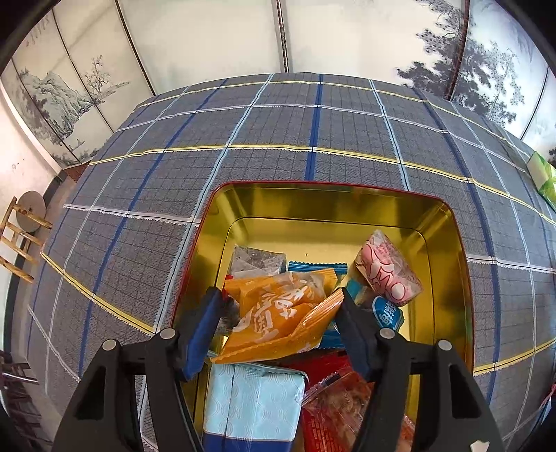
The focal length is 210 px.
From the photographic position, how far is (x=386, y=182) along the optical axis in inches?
7.61

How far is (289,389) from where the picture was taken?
0.10 m

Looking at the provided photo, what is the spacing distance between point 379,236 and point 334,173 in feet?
0.32

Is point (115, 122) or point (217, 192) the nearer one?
point (217, 192)

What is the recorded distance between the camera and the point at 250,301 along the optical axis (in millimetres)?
100

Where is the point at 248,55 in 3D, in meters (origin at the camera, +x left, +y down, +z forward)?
(0.082, -0.522, 0.451)

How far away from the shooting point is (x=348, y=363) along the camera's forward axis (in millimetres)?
108

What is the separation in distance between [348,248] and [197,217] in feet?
0.46

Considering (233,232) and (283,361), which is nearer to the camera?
(283,361)

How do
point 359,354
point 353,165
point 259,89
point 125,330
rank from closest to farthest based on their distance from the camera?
point 359,354
point 125,330
point 353,165
point 259,89

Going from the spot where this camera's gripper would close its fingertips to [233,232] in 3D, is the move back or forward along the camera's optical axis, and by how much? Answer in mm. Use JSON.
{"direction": "forward", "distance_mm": 45}

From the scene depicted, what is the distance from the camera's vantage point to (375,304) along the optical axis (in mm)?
116

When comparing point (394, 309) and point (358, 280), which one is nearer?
point (394, 309)

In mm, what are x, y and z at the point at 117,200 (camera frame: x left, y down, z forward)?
(216, -48, 230)

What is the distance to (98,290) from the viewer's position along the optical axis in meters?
0.17

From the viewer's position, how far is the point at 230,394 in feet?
0.29

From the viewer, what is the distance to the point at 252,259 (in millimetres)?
139

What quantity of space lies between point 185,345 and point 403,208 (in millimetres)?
160

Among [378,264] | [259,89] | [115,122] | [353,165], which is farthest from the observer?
[115,122]

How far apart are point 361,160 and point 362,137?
0.154 feet

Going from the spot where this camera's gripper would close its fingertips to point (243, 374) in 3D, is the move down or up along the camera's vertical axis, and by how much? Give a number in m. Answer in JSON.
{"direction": "down", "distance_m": 0.039}

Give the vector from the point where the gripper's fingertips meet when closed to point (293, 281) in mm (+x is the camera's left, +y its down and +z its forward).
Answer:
(-9, -12, -25)

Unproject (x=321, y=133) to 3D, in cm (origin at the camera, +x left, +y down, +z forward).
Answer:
(-5.5, -12.7, 23.8)

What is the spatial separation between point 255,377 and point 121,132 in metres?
0.52

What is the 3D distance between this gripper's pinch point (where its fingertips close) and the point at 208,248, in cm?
5.4

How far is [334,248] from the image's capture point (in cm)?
16.6

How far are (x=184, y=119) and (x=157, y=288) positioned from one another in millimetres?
291
